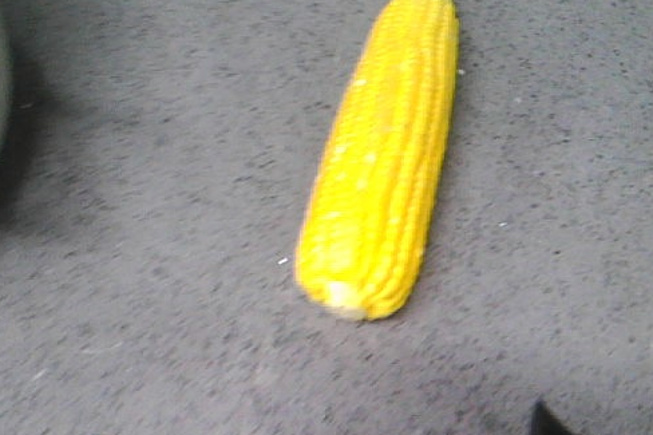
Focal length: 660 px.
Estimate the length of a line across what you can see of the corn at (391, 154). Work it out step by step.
True size ≈ 5.0 cm
Opposite edges: (328, 142), (441, 165)
Size in pixels = √((441 - 328)² + (165 - 142)²) = 115 px
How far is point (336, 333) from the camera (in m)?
0.293
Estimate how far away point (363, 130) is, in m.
0.276
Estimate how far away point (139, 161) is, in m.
0.328
